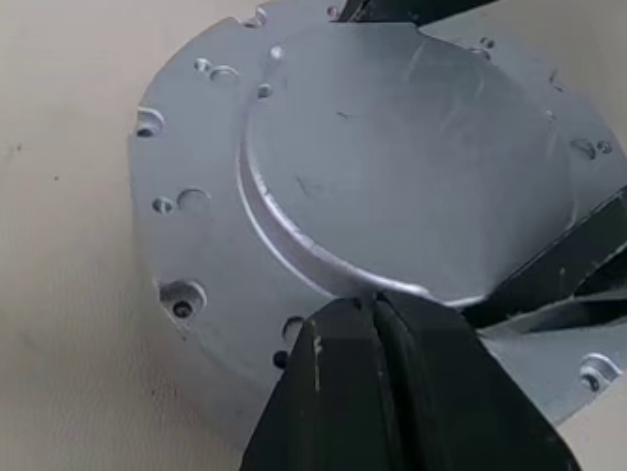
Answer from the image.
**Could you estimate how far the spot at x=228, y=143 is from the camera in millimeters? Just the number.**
125

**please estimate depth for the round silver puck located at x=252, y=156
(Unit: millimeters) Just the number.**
119

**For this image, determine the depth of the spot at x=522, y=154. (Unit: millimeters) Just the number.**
129

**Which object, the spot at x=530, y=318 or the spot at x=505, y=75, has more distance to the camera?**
spot at x=505, y=75

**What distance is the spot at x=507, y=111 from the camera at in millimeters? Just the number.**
134

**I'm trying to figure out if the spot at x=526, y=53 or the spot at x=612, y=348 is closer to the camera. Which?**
spot at x=612, y=348

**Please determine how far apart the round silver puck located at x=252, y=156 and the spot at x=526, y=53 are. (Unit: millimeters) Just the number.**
66

